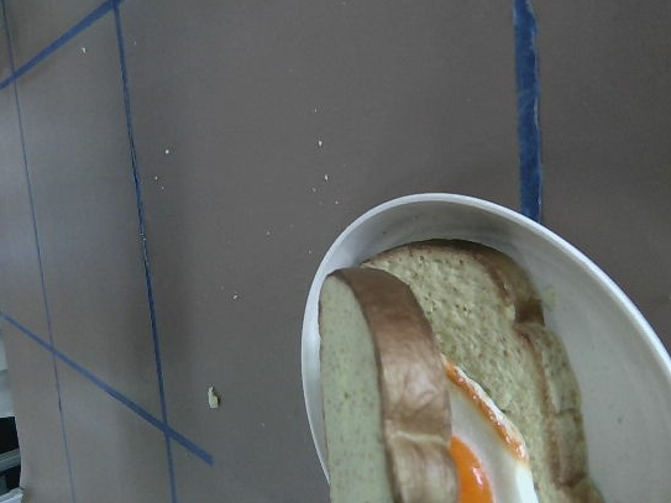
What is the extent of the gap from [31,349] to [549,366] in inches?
38.84

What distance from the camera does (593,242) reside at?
0.20m

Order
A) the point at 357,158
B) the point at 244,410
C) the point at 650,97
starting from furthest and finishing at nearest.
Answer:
the point at 244,410, the point at 357,158, the point at 650,97

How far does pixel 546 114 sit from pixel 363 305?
0.11m

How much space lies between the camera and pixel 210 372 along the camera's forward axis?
46.8 cm

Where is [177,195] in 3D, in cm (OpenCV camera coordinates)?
(-12.8, -4.5, 46.5)

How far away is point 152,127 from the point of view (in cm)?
48.1

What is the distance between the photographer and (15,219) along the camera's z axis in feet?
3.07

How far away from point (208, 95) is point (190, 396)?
0.850ft

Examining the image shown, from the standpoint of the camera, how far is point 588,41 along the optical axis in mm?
194

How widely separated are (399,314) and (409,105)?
0.14 m

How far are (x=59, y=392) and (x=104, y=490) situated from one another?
194 millimetres

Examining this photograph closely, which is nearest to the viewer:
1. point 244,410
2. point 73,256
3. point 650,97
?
point 650,97

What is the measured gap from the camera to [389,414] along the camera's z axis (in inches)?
5.60

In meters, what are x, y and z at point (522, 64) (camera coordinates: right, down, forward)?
(0.071, -0.072, 0.214)

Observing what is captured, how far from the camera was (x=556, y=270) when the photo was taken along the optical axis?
8.27 inches

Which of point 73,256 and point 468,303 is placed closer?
point 468,303

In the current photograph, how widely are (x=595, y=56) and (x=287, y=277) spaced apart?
223 mm

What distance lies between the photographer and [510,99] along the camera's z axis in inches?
8.68

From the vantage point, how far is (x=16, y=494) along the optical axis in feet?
3.99

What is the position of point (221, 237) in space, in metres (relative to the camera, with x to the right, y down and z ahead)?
(-0.083, -0.010, 0.418)

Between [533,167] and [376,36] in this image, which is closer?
[533,167]
